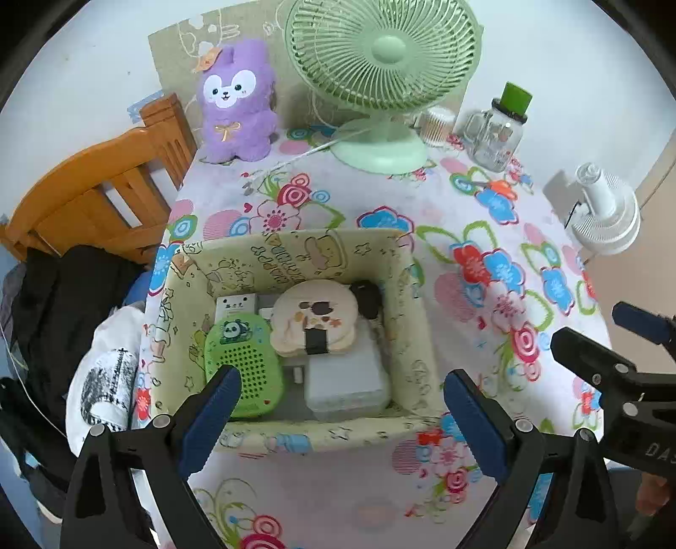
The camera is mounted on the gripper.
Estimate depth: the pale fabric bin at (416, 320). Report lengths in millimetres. 172
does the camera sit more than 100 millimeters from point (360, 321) yes
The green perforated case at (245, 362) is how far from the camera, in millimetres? 206
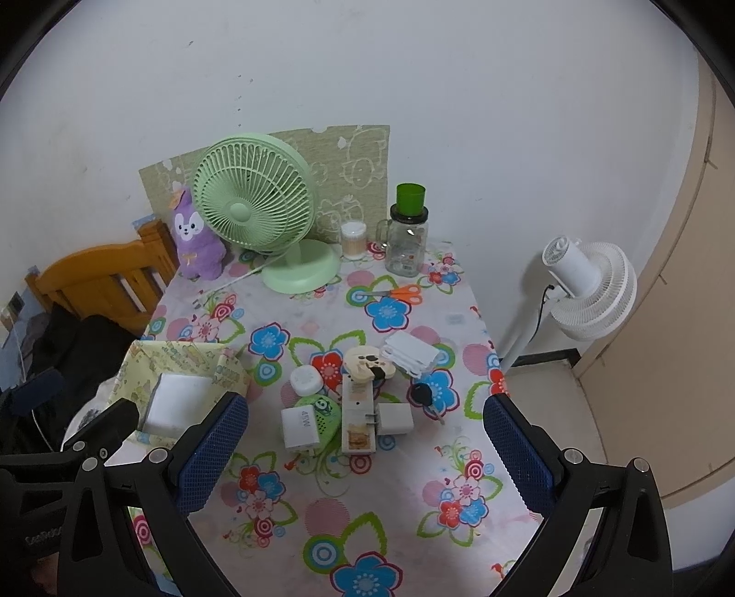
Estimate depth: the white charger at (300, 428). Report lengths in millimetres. 336
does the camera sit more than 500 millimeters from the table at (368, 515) no
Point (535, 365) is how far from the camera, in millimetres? 1236
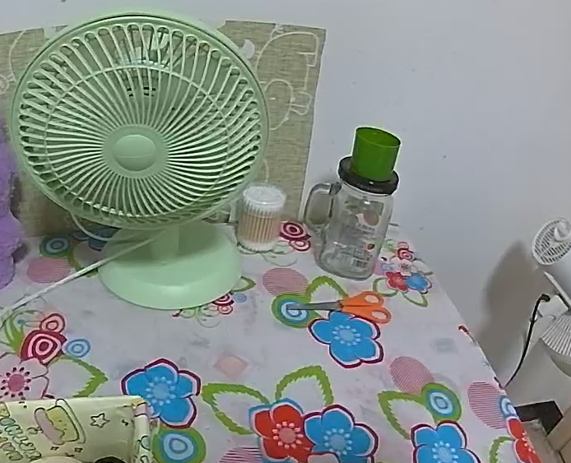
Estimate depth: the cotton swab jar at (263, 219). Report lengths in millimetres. 637
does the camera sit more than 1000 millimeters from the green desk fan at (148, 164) no
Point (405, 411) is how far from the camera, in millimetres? 482
